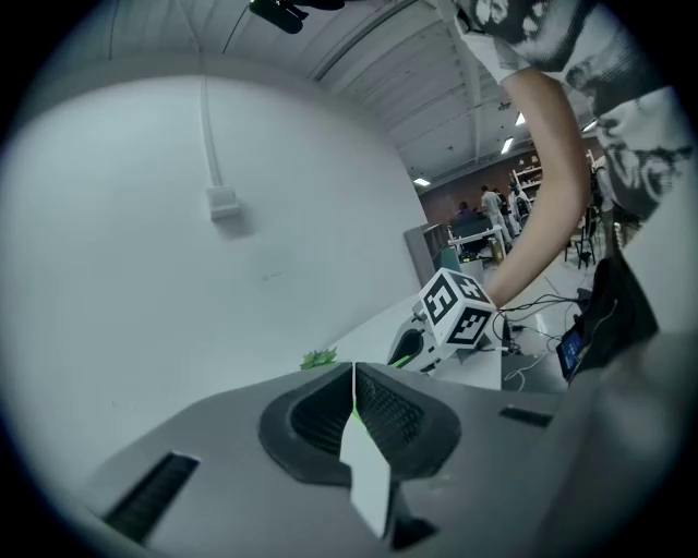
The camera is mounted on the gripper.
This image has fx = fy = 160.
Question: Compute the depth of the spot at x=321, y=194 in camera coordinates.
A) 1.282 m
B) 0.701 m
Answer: B

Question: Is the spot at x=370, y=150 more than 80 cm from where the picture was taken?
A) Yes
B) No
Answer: A

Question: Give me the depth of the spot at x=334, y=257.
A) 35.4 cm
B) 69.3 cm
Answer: B

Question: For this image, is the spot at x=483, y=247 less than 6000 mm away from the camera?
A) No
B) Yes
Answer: B

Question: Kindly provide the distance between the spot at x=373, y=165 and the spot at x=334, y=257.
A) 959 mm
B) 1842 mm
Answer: A

